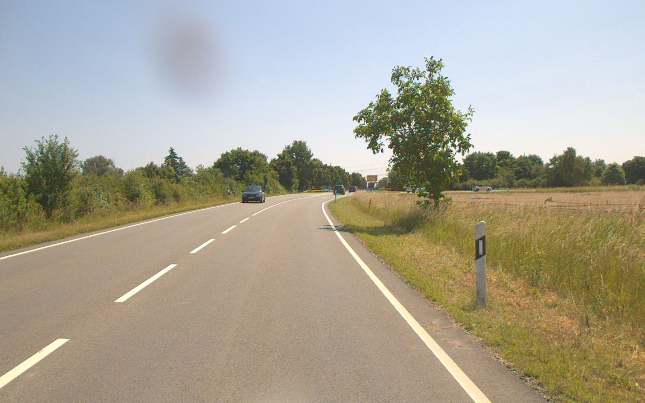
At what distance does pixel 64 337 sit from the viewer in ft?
20.9

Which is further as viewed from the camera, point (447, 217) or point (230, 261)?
point (447, 217)

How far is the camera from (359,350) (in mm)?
6080

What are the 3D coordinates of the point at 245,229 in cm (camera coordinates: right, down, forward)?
(-260, 91, 2176)

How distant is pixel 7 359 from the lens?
5.58m

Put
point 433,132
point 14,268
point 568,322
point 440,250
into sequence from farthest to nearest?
point 433,132
point 440,250
point 14,268
point 568,322

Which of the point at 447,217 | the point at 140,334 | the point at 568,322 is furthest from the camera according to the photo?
the point at 447,217

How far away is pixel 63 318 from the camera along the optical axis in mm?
7336

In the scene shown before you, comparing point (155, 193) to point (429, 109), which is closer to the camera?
point (429, 109)

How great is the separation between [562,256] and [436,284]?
2.27 meters

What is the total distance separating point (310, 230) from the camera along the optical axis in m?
22.0

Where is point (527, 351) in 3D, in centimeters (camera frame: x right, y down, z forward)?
(192, 134, 615)

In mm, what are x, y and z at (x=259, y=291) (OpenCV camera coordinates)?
(-916, 1240, 9348)

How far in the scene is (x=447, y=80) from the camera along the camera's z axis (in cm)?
2419

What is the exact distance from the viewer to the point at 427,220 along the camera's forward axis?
21.0 m

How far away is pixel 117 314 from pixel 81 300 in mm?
1234

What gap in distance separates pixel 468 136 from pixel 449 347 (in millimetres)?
17686

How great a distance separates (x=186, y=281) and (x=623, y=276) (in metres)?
6.28

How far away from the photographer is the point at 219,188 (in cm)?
7041

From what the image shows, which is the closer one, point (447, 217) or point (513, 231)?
point (513, 231)

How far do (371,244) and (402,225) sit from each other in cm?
715

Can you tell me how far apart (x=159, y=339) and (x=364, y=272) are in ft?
18.3

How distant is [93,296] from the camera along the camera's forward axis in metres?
8.67
